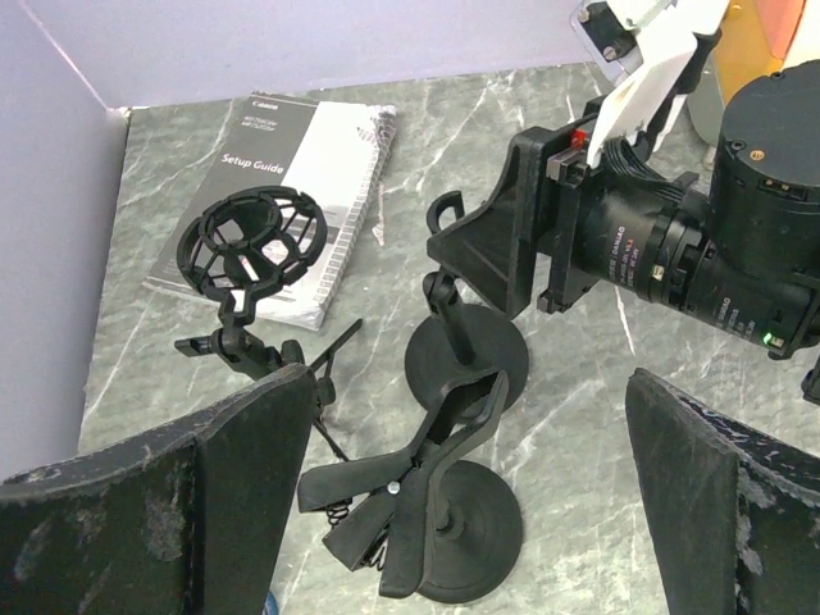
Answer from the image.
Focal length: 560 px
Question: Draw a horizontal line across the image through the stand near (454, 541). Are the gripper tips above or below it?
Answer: above

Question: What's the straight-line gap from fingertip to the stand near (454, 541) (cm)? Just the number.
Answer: 33.1

